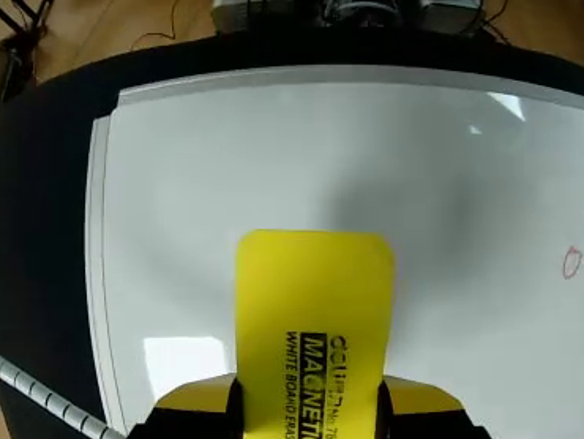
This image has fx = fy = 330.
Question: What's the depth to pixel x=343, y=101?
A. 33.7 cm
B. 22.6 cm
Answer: B. 22.6 cm

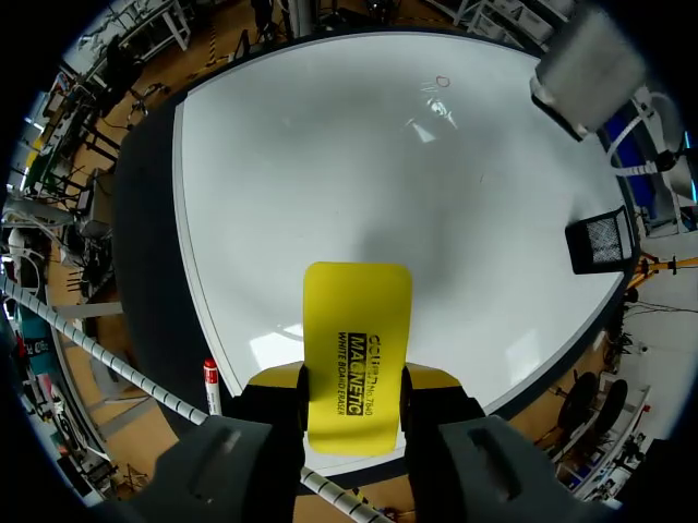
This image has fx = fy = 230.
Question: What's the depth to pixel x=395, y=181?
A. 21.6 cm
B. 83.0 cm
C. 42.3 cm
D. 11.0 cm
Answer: A. 21.6 cm

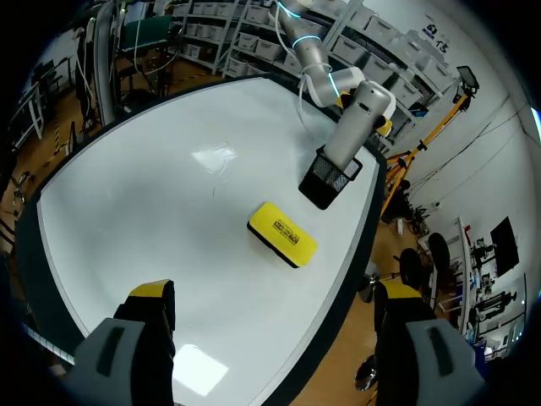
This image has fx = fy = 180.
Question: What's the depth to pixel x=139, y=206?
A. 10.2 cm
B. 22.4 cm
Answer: B. 22.4 cm

